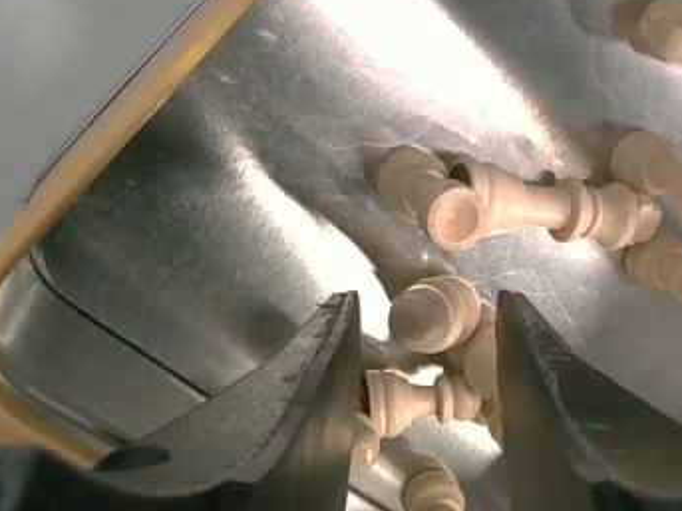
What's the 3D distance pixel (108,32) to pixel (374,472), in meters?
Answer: 0.125
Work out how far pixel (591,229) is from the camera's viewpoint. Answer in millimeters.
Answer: 180
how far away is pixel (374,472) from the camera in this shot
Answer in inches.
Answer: 8.2
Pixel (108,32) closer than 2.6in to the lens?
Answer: No.
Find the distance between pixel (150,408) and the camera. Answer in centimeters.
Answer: 19.0
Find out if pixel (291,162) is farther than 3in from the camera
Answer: Yes.
